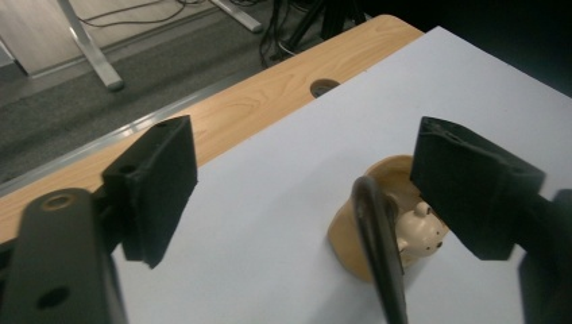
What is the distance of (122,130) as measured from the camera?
1135 millimetres

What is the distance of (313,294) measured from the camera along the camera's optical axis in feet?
0.77

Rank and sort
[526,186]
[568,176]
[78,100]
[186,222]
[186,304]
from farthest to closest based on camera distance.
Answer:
[78,100] → [568,176] → [186,222] → [186,304] → [526,186]

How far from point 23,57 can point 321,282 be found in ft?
5.67

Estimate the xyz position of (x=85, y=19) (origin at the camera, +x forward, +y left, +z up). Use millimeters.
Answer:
(1516, 1042, 743)

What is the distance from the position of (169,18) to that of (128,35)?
24.6 centimetres

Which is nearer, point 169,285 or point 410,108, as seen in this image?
point 169,285

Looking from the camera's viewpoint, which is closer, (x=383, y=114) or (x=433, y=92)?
(x=383, y=114)

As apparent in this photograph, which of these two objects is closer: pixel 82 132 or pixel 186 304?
pixel 186 304

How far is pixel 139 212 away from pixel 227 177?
0.734 ft

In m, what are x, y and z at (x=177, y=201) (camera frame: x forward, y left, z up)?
(0.088, 0.032, -0.012)

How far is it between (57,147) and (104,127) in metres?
0.17

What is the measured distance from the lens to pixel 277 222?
270mm

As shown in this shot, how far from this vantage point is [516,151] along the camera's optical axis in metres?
0.34

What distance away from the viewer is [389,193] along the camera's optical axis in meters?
0.25

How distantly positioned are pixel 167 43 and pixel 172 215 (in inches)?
62.91

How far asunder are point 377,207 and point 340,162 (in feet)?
0.77

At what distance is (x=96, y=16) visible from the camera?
5.048 ft

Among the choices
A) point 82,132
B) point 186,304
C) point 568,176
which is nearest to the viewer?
point 186,304

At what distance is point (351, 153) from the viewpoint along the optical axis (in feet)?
1.05

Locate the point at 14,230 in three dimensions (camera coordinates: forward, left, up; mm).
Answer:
(266, 248, -63)

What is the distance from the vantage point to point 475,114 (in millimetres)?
372

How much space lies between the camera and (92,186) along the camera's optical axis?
0.974 feet
